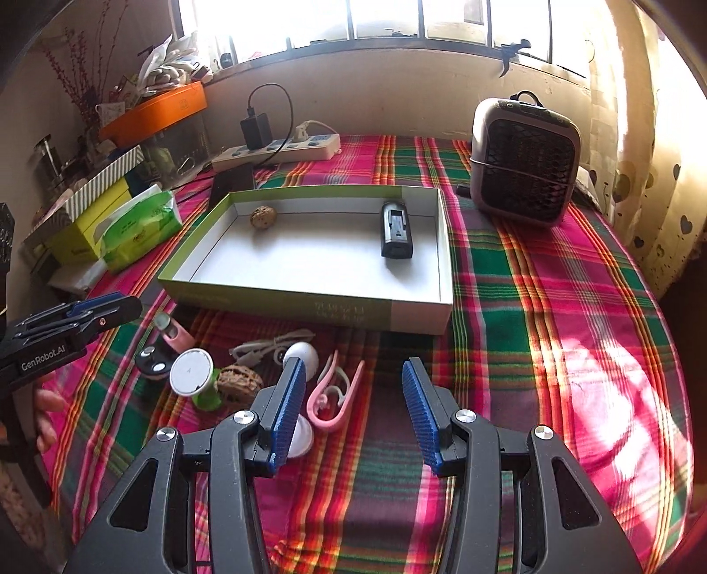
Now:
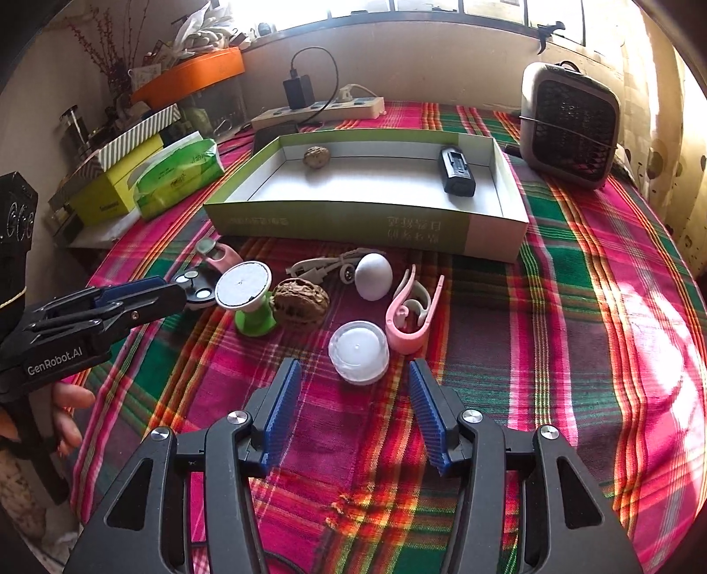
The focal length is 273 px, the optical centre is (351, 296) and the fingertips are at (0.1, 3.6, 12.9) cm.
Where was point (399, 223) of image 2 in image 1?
[325, 308]
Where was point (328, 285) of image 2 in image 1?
[264, 365]
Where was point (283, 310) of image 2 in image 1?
[224, 396]
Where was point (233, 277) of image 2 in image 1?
[182, 364]
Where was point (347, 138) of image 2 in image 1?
[293, 195]
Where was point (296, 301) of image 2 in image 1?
[233, 391]
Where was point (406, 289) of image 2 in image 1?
[326, 378]
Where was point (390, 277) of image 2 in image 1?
[316, 362]
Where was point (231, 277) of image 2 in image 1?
[181, 364]
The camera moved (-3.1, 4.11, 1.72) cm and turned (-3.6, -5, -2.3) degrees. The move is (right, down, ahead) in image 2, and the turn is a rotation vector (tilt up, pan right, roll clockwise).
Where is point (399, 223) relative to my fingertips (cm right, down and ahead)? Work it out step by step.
Match in image 1: (325, 308)
Lens distortion: small
Corrected for the turn = (325, 308) rotated by (3.6, 5, 2.3) degrees = (349, 290)
Shift in y = 290 - 223 = 67 px
Pixels from centre = 290 - 296 = -6 px
Depth = (focal length * move down - pixels from centre * move ahead) / shift = (273 * 4.11 - (-6) * 1.72) / 67 = (1122.03 - (-10.32)) / 67 = 1132.35 / 67 = 16.9 cm
Right of the camera: about 3.0 cm
Down from the camera: about -4.7 cm
From the fingertips = (right, down, depth) - fingertips = (3.0, -4.7, 16.9) - (0.1, 3.6, 12.9) = (2.9, -8.3, 4.0) cm
Between the fingers? no
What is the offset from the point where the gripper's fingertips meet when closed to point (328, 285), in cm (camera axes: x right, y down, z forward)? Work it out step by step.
Match in image 1: (264, 365)
Lens distortion: small
Corrected for the turn = (264, 365) rotated by (3.6, 5, 2.3) degrees = (288, 343)
Shift in y = 343 - 285 = 58 px
Pixels from centre = 343 - 296 = 47 px
Depth = (focal length * move down - pixels from centre * move ahead) / shift = (273 * 4.11 - 47 * 1.72) / 58 = (1122.03 - 80.84) / 58 = 1041.19 / 58 = 18.0 cm
Right of the camera = (x - centre x) * depth / focal length = (328 - 351) * 18.0 / 273 = -1.5 cm
Down from the camera = (y - centre y) * depth / focal length = (285 - 296) * 18.0 / 273 = -0.7 cm
From the fingertips = (right, down, depth) - fingertips = (-1.5, -0.7, 18.0) - (0.1, 3.6, 12.9) = (-1.6, -4.3, 5.1) cm
Between the fingers? no
